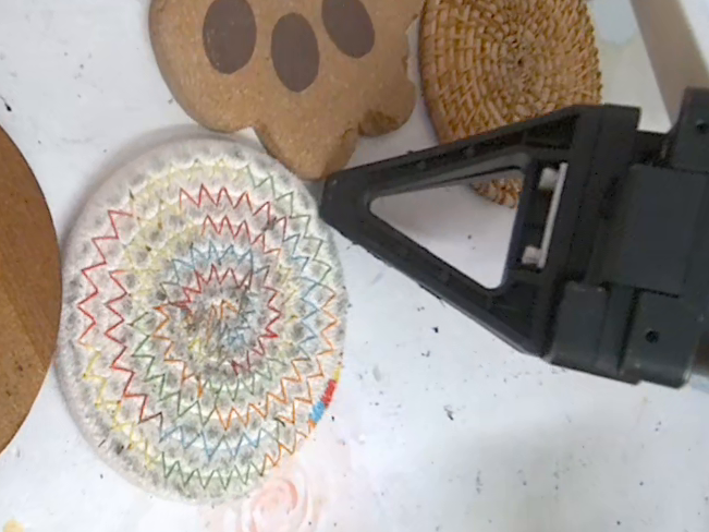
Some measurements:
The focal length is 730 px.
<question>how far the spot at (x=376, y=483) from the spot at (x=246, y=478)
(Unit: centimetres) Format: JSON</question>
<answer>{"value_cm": 6}</answer>
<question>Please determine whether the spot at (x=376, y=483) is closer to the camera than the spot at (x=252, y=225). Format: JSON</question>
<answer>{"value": false}</answer>
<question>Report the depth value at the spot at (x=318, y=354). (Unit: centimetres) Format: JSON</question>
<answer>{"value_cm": 25}</answer>
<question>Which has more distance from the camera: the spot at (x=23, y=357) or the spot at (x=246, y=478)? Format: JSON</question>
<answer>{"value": "spot at (x=246, y=478)"}</answer>
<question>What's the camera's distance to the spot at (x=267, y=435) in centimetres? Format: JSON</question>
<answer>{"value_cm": 24}</answer>
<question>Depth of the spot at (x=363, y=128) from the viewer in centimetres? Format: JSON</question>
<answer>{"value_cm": 27}</answer>
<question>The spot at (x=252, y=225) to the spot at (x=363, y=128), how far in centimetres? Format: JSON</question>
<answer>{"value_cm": 6}</answer>
